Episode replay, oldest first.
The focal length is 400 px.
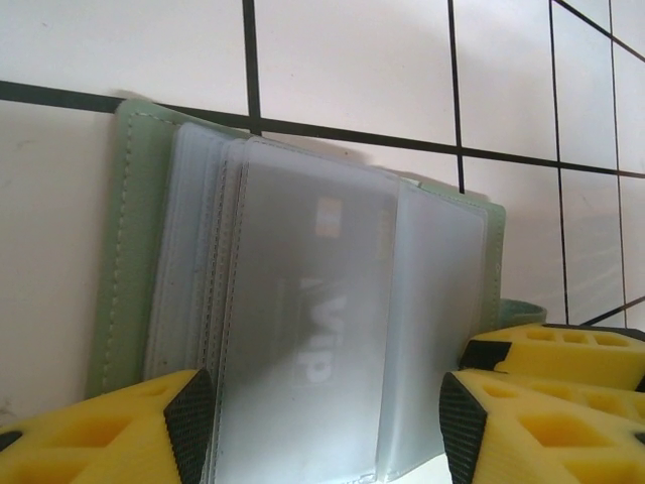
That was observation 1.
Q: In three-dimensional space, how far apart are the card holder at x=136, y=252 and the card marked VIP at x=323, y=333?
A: approximately 2.1 inches
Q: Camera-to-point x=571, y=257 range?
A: approximately 9.5 inches
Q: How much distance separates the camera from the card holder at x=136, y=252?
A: approximately 3.7 inches
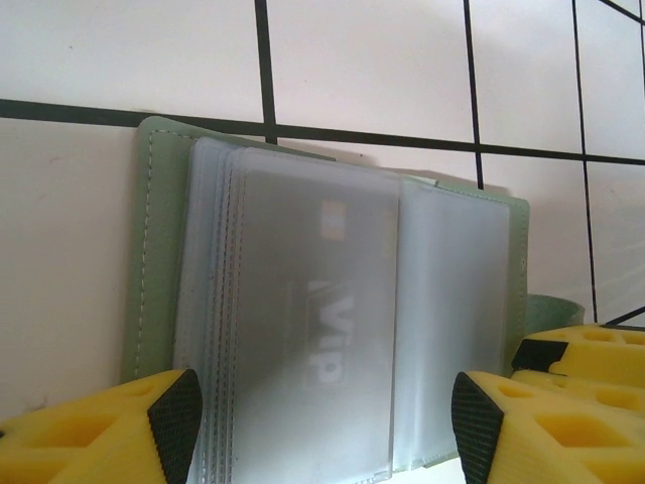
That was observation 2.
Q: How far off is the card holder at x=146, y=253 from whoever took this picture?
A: approximately 3.8 inches
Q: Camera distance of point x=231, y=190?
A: approximately 4.0 inches
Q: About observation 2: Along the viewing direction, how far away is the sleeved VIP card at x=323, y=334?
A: approximately 4.5 inches
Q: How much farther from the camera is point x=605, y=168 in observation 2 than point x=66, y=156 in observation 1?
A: 6.1 inches
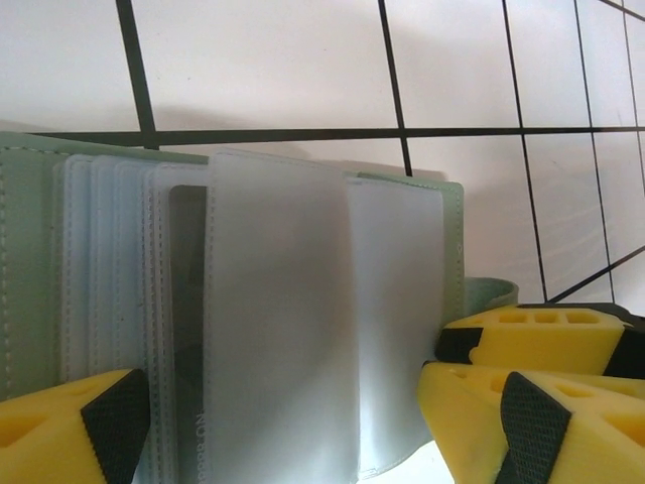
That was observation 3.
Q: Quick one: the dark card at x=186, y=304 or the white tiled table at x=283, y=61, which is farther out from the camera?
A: the white tiled table
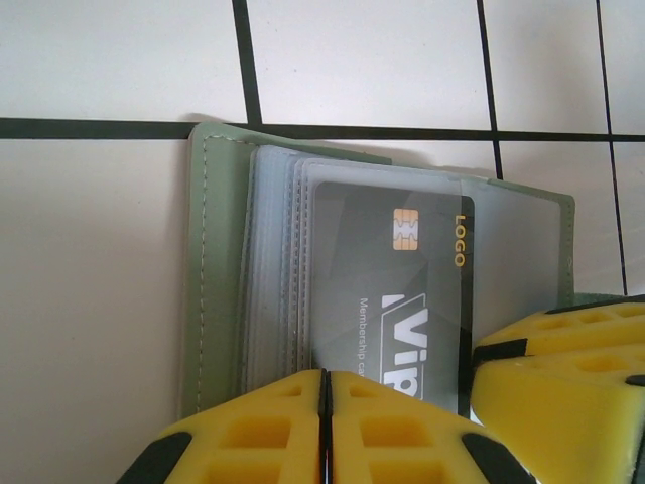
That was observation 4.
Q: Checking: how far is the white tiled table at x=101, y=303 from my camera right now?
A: approximately 3.2 inches
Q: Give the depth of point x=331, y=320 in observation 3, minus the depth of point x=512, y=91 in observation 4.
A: -1.9 inches
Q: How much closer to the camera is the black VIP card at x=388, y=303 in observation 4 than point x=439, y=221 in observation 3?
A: 2.3 inches
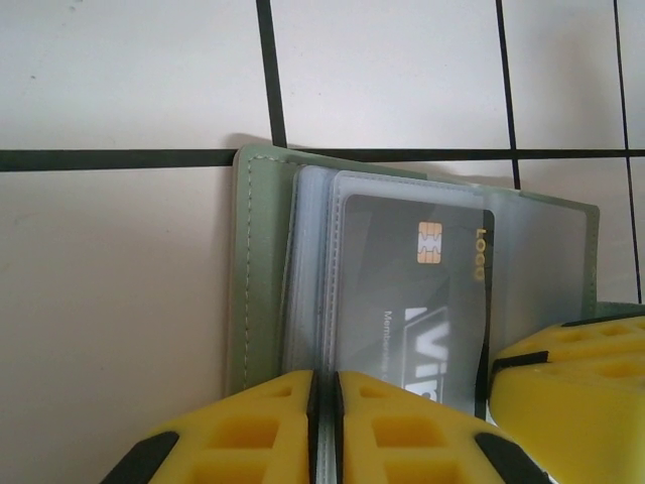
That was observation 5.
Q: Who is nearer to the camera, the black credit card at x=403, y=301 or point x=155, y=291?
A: point x=155, y=291
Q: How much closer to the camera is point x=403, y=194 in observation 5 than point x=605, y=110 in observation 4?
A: 3.9 inches
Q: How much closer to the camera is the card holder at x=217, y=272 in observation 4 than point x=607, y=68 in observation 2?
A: 6.1 inches
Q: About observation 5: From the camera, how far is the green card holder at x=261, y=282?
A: approximately 3.7 inches
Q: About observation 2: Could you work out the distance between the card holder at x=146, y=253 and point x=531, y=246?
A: approximately 6.9 inches
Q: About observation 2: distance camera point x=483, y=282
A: approximately 6.2 inches
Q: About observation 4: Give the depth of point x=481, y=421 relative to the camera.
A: approximately 4.3 inches
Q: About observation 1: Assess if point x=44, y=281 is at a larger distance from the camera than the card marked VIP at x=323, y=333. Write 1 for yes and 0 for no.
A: 0
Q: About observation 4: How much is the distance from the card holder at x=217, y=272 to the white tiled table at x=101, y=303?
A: approximately 1.0 inches
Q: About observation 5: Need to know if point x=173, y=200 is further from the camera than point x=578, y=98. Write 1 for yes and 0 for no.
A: 0
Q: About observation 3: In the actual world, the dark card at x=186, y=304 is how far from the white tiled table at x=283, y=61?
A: approximately 3.3 inches
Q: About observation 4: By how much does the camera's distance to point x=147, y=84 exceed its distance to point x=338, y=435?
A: approximately 0.9 inches
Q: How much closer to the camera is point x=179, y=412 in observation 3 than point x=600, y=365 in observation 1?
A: 1.6 inches
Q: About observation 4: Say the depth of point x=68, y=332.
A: approximately 3.1 inches
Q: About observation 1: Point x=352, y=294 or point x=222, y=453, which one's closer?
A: point x=222, y=453
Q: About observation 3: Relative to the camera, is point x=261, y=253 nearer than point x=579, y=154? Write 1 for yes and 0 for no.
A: 1
